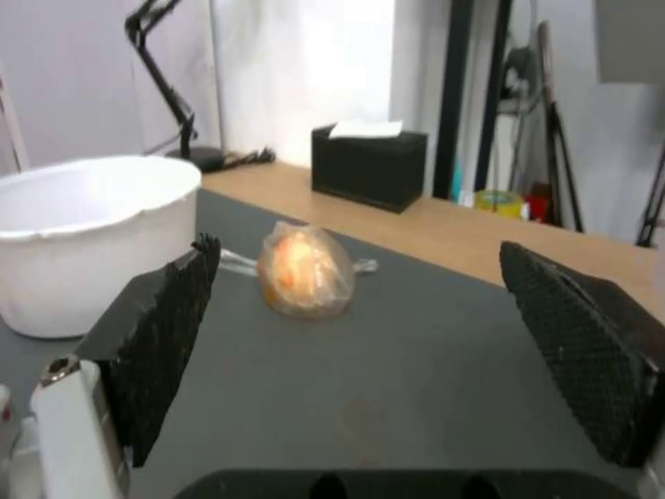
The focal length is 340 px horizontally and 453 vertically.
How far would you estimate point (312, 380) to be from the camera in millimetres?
296

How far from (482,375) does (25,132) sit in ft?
3.741

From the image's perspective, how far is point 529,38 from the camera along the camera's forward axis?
2.250m

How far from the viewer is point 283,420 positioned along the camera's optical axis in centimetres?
26.4

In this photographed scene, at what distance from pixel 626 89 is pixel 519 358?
8.289 feet

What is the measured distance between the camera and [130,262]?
1.057 feet

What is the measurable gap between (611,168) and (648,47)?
1196mm

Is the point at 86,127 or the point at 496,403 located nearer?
the point at 496,403

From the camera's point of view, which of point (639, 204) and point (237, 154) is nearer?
point (237, 154)

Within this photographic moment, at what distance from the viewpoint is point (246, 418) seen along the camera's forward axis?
265 mm

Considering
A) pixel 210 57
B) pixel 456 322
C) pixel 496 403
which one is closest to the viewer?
pixel 496 403

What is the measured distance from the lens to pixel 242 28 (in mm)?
872

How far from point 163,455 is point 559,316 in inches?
10.09

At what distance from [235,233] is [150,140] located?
0.815 m

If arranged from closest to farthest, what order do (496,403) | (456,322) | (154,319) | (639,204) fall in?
(154,319) → (496,403) → (456,322) → (639,204)

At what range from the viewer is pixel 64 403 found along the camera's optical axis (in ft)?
0.204

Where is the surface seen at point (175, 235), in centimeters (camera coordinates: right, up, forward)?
(-17.0, 1.0, 35.9)

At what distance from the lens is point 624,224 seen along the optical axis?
225.2 centimetres

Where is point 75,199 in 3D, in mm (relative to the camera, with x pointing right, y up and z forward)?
(-341, 46, 439)

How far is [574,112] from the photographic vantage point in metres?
2.256

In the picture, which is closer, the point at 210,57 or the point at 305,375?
the point at 305,375

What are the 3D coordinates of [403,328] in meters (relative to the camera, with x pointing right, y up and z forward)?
(0.072, -0.064, 0.353)

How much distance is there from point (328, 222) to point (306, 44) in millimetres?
384
